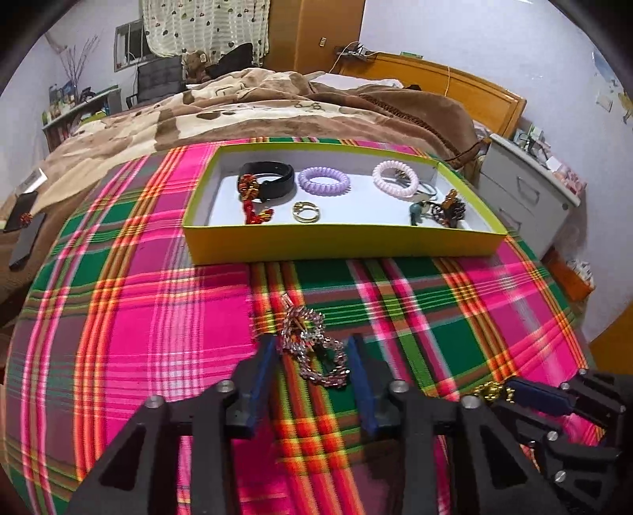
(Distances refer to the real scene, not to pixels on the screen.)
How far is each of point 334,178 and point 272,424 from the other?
0.784 feet

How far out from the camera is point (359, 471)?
0.289ft

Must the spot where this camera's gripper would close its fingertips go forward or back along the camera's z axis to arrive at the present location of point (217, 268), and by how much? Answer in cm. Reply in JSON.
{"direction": "forward", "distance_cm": 2.8}

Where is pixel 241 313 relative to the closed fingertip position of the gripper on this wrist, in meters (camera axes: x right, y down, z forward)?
(-0.043, -0.013, 0.008)

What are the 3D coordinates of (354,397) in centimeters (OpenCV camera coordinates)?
(2.1, 6.2, 11.4)

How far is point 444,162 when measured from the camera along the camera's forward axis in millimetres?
379

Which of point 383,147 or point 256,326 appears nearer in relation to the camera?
point 256,326

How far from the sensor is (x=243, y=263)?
164mm

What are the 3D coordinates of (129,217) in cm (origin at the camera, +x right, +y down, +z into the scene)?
(-18.4, -6.0, 18.7)

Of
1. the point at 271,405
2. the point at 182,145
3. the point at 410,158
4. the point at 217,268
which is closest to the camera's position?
the point at 271,405

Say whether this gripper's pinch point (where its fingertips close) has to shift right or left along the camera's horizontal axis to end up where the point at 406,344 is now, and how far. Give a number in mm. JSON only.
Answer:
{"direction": "right", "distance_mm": 57}

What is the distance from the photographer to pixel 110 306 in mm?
125

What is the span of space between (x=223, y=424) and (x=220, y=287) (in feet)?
0.33

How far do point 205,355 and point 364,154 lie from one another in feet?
0.88

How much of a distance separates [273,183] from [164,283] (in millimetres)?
124

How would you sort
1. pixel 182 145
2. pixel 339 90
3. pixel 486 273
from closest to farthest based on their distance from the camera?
pixel 486 273
pixel 182 145
pixel 339 90

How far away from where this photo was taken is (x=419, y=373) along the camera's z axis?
12.5 centimetres

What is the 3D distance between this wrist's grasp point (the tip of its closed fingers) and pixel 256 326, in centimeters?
3.3

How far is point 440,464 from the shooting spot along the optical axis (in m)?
0.09

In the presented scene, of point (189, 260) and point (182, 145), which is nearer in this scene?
point (189, 260)

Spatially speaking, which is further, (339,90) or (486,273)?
(339,90)

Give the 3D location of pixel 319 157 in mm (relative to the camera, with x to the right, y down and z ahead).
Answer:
(7, -137, 256)

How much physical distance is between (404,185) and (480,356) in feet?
0.70

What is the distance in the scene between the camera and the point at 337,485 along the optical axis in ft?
0.27

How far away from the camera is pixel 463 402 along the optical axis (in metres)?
0.06

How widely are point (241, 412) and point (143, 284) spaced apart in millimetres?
126

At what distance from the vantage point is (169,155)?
0.28m
